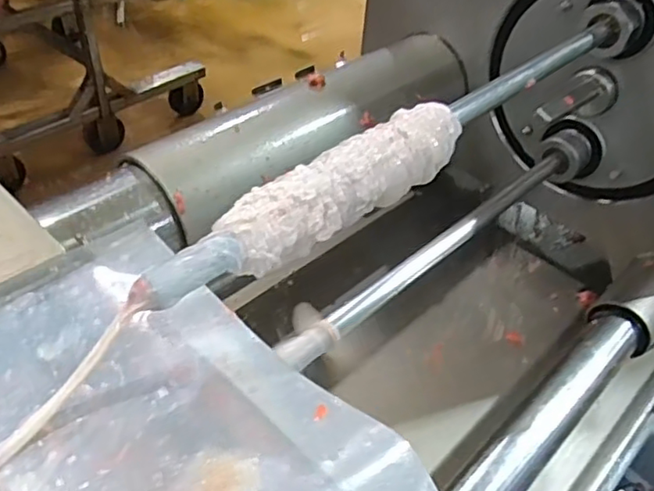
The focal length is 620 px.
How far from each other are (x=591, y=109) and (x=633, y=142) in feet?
0.189

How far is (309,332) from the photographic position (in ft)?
1.556

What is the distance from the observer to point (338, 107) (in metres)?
0.654

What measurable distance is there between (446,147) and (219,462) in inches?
9.93

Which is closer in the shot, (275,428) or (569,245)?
(275,428)

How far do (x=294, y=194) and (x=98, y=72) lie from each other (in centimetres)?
238.5

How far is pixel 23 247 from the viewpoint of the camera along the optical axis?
44.3 cm

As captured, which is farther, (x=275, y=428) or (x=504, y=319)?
(x=504, y=319)

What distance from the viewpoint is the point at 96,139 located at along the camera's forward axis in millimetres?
2627

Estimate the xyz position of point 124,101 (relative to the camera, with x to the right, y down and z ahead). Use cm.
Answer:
(-91.2, -65.0, 277.0)

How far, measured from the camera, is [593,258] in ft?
2.882

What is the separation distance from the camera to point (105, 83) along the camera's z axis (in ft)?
8.274

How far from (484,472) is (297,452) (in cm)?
26.2

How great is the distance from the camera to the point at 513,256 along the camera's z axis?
2.743 feet

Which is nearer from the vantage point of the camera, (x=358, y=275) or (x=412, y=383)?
(x=412, y=383)

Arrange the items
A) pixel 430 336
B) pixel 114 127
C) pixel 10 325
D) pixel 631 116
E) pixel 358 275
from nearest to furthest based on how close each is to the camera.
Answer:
pixel 10 325
pixel 631 116
pixel 430 336
pixel 358 275
pixel 114 127

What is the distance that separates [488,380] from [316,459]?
43.2cm

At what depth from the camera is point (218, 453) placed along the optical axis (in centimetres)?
28.3

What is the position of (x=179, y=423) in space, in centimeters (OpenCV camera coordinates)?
(-7.1, 8.5, 29.5)

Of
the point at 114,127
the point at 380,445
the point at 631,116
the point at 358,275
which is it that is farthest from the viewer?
the point at 114,127

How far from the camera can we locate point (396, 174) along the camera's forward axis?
0.385 meters

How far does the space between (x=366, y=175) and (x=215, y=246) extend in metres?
0.105

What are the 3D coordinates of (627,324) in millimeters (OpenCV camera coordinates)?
(302, 80, 620)
